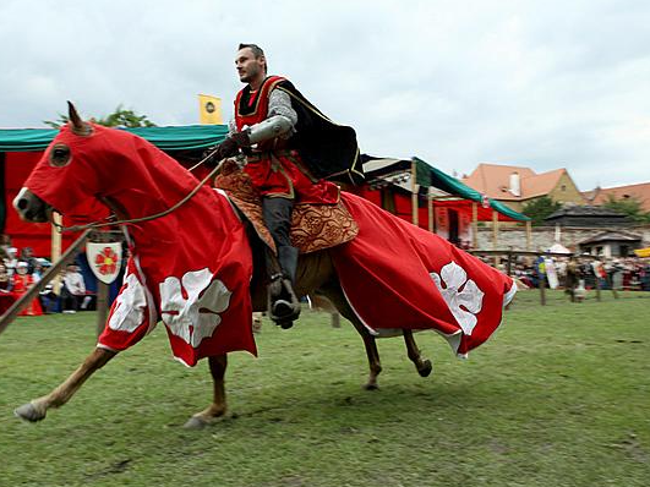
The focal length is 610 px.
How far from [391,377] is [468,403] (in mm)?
1108

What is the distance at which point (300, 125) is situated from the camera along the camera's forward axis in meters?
4.02

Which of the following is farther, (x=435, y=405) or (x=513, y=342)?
(x=513, y=342)

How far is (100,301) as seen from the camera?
24.4 feet

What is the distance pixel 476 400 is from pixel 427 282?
88cm

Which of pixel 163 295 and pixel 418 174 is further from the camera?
pixel 418 174

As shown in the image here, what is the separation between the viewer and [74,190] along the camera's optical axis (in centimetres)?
311

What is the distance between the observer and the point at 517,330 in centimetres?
821

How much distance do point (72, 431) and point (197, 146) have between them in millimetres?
9258

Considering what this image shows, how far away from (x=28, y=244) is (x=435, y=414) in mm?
12148

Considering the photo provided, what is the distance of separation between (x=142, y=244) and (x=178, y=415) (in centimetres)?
120

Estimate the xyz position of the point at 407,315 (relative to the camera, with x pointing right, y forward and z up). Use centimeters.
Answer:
(56, 418, -49)

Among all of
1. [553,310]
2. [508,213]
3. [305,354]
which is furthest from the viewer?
[508,213]

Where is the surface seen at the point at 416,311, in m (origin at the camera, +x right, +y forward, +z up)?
(0.62, 4.17, -0.46)

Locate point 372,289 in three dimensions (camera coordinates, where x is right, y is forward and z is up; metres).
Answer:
(0.32, 4.12, -0.31)

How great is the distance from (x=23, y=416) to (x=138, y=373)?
1995 millimetres

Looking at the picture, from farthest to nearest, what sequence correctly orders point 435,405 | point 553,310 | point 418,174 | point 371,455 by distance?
point 418,174 → point 553,310 → point 435,405 → point 371,455

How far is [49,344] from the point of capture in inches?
276

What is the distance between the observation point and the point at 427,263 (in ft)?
14.8

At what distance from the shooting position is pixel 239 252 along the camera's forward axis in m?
3.39

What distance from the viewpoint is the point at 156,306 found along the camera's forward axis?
3339 mm

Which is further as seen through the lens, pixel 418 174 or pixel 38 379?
pixel 418 174

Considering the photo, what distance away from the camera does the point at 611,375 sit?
5074 millimetres
